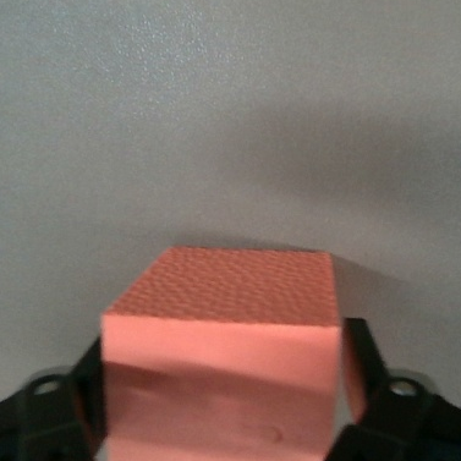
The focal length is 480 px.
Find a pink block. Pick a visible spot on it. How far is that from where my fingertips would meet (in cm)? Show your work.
Where the fingertips would meet: pixel (238, 354), depth ≈ 16.4 cm
Pink block: pixel (221, 340), depth ≈ 11.8 cm
Forward = object depth − fingertip depth = 11.8 − 16.4 = -4.6 cm
Right of the fingertips ≈ -0.1 cm
Down from the fingertips ≈ -2.1 cm
Distance = √(forward² + right² + down²) = √((-4.6)² + (-0.1)² + (-2.1)²) = 5.1 cm
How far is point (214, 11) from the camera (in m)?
0.165
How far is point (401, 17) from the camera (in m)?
0.159
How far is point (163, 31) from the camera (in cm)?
16.7
